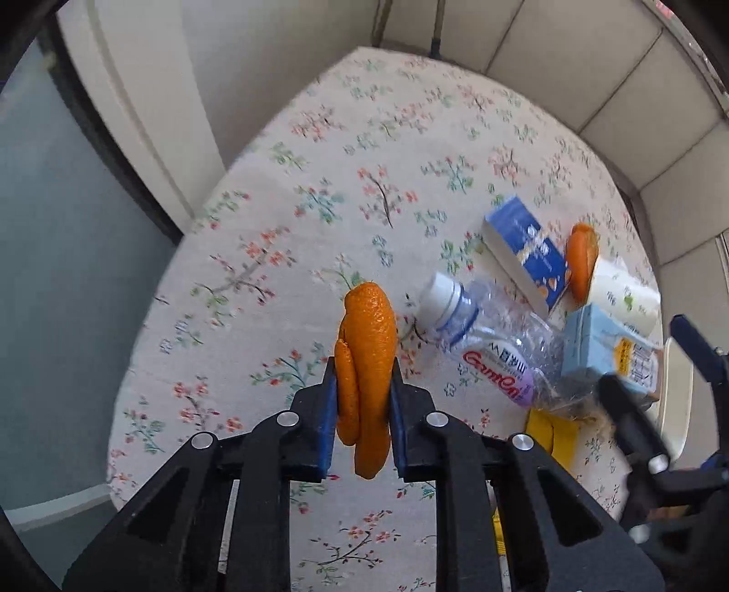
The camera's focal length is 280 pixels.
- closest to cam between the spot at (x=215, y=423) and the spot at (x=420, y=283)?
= spot at (x=215, y=423)
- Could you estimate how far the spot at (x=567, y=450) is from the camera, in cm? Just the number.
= 16.7
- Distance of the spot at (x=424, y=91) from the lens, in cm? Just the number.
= 26.9
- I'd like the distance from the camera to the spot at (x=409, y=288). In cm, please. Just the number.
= 19.8
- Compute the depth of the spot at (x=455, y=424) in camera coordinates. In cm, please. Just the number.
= 7.4
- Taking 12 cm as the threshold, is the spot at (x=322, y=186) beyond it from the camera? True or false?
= True.
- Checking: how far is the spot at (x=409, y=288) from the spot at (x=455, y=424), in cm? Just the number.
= 13.2
